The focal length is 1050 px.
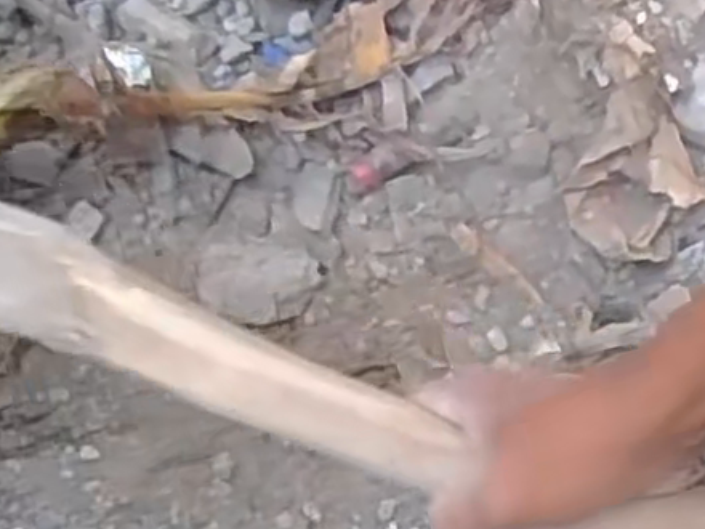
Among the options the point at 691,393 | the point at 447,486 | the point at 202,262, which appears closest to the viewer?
the point at 691,393

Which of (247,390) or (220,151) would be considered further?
(220,151)

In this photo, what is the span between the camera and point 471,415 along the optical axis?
16.88 inches

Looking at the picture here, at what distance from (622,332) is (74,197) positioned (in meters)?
0.465

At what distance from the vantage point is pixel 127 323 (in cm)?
46.5

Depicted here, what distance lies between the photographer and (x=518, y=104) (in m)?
0.931

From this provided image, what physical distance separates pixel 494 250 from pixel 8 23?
45.1cm

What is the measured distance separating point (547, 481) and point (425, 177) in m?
0.569

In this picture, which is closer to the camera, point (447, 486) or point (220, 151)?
point (447, 486)

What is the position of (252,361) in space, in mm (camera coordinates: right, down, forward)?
(-42, 42, 452)

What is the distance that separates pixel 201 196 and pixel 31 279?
1.525 ft

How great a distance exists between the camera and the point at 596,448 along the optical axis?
0.391 metres

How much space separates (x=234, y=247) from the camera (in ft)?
2.961

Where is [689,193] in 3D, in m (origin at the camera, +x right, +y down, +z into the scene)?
(0.274, -0.058, 0.837)

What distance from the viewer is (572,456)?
39.4cm

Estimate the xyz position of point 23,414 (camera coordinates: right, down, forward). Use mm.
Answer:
(-259, 119, 855)

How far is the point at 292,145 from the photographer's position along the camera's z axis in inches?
37.76

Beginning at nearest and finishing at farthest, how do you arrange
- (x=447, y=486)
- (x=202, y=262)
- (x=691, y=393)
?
(x=691, y=393)
(x=447, y=486)
(x=202, y=262)

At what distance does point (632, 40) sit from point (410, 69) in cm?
19.0

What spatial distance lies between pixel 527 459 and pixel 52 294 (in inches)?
8.68

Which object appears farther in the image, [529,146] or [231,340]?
[529,146]

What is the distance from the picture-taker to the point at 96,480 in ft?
2.807

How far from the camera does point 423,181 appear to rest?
0.944 meters
